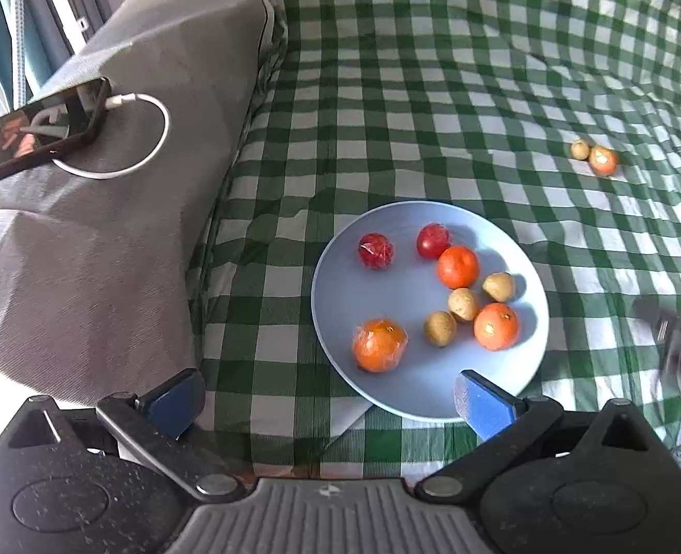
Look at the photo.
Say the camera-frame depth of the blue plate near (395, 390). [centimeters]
about 26.7 centimeters

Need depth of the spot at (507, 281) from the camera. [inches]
about 11.9 inches

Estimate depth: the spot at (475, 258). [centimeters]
about 30.7 centimeters

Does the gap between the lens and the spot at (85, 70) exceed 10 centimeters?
yes

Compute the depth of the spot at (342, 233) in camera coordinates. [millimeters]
about 321 millimeters

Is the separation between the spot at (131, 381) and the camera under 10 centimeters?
no

